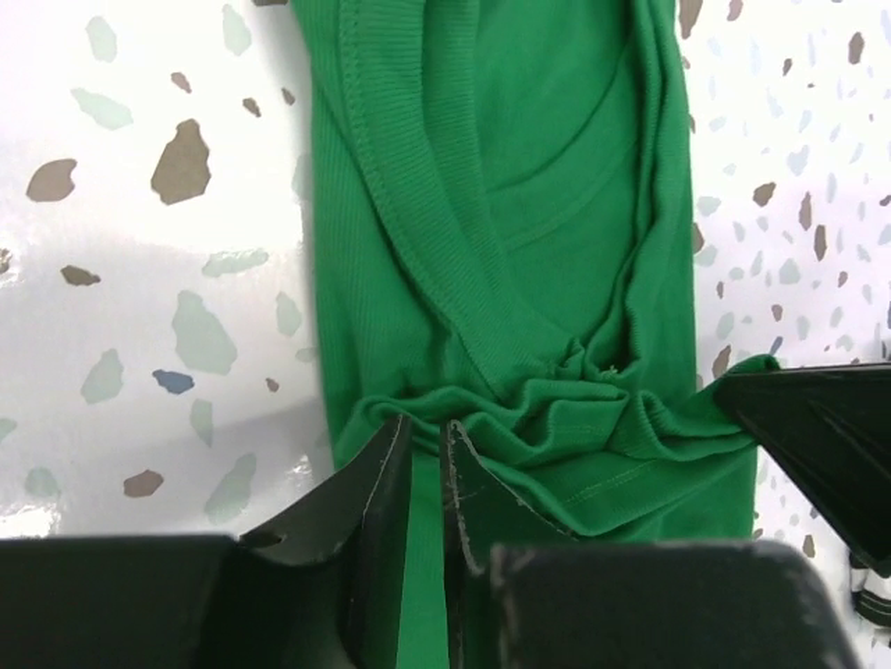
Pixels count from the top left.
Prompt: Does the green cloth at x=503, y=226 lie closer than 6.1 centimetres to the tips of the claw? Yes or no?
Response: No

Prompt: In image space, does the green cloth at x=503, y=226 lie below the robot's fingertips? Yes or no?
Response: No

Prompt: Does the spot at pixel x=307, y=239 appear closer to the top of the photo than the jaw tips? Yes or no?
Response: Yes

